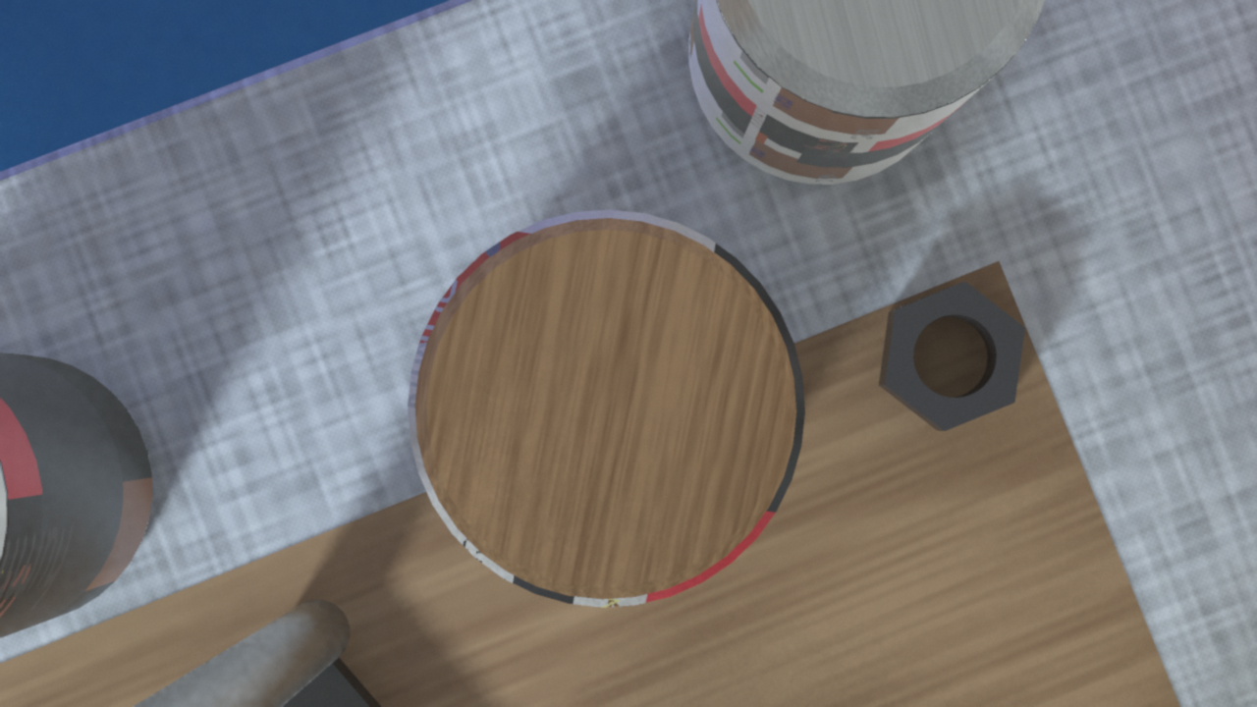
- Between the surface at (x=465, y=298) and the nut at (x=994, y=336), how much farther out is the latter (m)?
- 0.104 m.
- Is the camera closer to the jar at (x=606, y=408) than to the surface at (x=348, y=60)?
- Yes.
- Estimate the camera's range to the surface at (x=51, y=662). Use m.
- 0.538 m.
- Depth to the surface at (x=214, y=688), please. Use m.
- 0.380 m.
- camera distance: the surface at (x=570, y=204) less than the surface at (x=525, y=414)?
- No.
